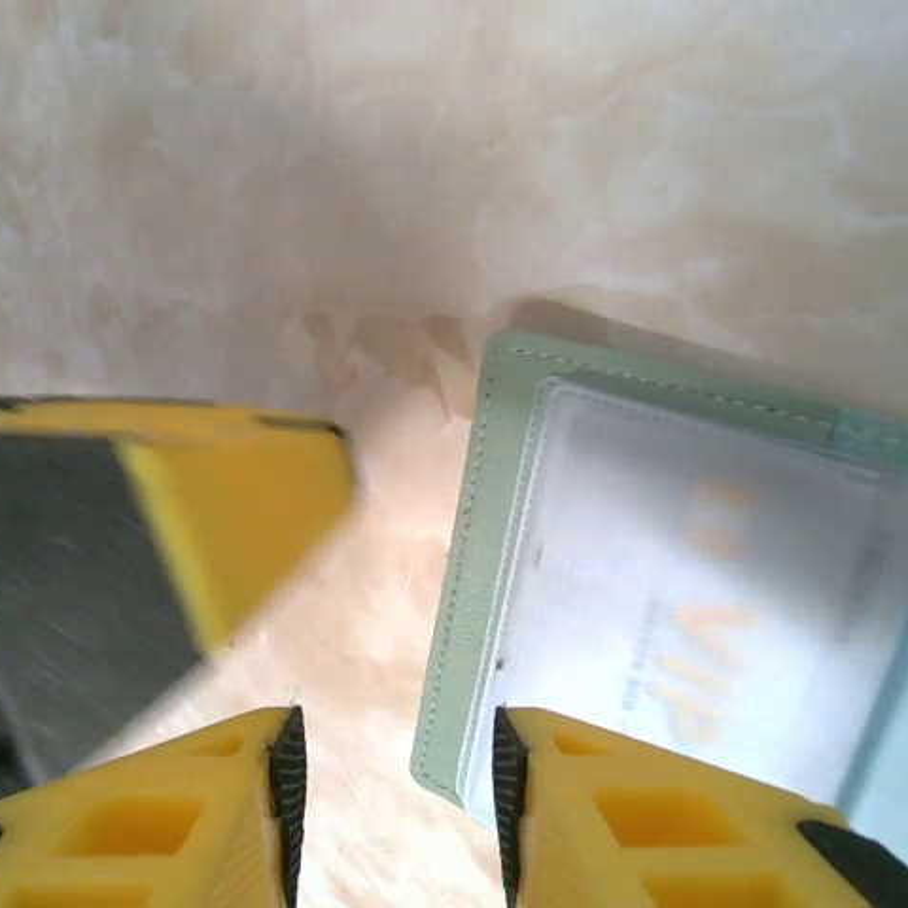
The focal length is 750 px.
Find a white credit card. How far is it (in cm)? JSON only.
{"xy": [712, 587], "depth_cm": 12.7}
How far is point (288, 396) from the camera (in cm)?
18.5
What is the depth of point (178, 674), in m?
0.11
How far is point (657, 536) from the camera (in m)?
0.13
